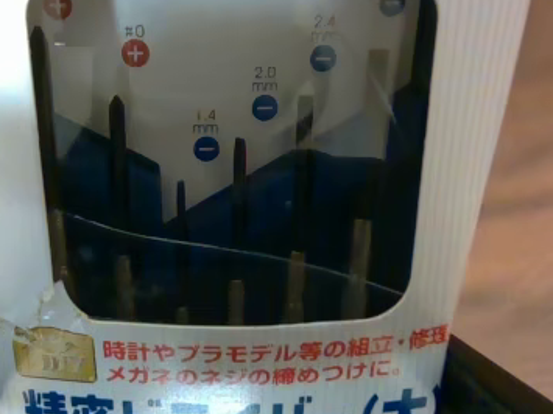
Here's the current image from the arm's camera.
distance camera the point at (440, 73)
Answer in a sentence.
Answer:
The point at (440, 73) sits 2.6in from the camera.
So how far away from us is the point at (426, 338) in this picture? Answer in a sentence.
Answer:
The depth of the point at (426, 338) is 3.1in.
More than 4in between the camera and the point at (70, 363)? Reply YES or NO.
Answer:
NO.
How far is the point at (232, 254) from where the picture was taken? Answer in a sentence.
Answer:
From the viewpoint of this photo, the point at (232, 254) is 2.9in away.
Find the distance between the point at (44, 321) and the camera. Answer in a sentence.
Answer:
From the lens, the point at (44, 321) is about 2.7in away.
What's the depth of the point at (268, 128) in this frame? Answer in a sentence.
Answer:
Seen from the camera, the point at (268, 128) lies at a depth of 2.8in.
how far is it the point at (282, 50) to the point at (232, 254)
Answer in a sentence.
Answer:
distance from the point at (282, 50) to the point at (232, 254) is roughly 1.2in
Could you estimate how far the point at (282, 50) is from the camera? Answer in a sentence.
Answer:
In this image, the depth of the point at (282, 50) is roughly 2.6in.
